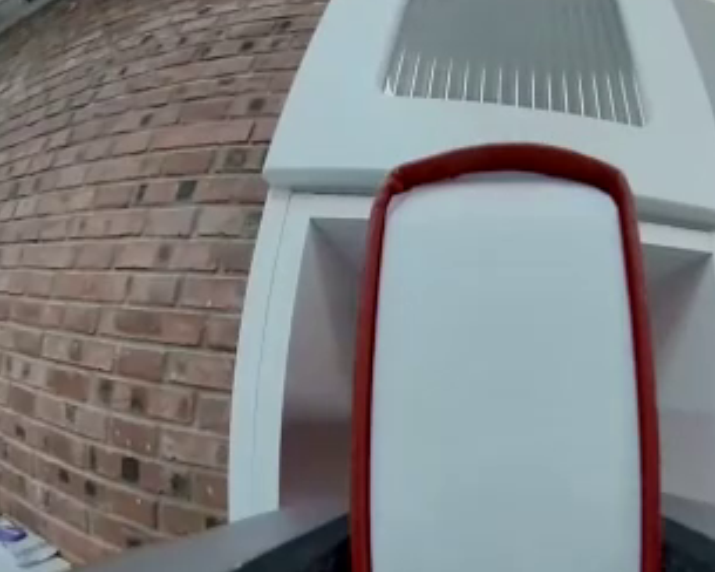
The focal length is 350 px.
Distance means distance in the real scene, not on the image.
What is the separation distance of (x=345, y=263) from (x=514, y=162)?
196mm

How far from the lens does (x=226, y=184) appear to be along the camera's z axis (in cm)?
64.2

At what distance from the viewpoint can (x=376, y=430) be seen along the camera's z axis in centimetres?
7.5

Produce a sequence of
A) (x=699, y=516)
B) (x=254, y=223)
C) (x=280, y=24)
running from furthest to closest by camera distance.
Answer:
(x=280, y=24), (x=254, y=223), (x=699, y=516)

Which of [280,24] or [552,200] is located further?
[280,24]

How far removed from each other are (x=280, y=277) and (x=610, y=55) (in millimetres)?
279

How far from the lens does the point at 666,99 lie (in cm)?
16.9

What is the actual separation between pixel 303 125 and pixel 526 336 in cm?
19.9

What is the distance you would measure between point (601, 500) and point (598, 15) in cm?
34.9

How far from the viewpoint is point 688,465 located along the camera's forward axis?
0.15 m

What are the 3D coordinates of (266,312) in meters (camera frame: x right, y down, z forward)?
(-0.050, 0.014, 0.204)

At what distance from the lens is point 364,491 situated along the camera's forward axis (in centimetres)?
7.3

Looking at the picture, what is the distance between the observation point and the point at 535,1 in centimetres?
22.7

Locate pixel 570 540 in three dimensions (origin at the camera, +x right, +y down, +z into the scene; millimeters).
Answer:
(39, 52, 52)

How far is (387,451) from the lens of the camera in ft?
0.24

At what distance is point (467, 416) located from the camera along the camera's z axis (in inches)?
2.67

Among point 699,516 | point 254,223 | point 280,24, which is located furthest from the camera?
point 280,24

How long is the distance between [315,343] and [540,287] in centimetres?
17.8

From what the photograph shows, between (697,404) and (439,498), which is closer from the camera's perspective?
(439,498)

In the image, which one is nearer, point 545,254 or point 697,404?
point 545,254

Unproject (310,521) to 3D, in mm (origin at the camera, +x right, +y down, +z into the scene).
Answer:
(-16, 59, 84)

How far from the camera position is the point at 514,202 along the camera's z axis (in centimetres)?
7.9

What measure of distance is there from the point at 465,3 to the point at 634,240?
0.28 m
